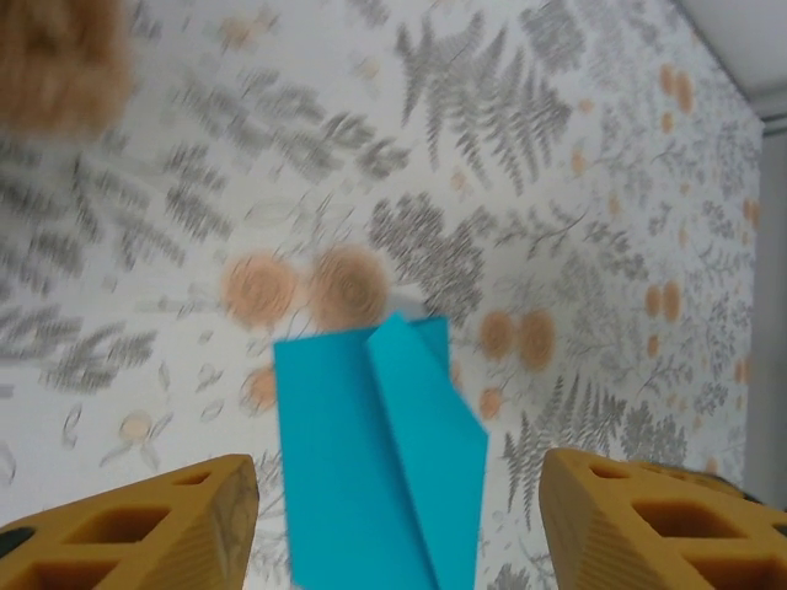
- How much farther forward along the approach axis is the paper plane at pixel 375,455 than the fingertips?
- 10.2 cm
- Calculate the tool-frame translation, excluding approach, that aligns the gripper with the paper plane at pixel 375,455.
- left: 0.9 cm / down: 9.2 cm
